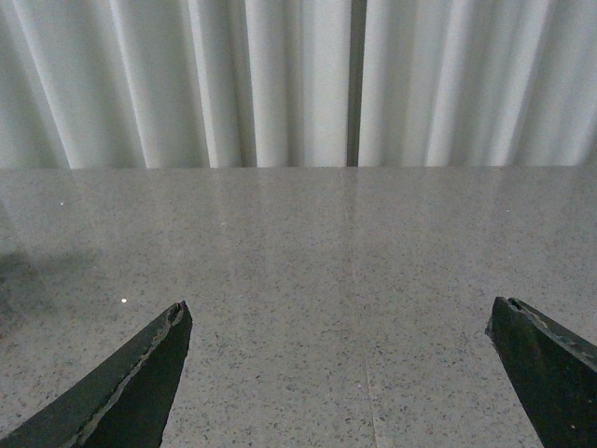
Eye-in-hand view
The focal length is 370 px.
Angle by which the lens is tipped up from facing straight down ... 61 degrees
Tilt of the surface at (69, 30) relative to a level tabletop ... 86 degrees
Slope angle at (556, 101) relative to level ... 86 degrees
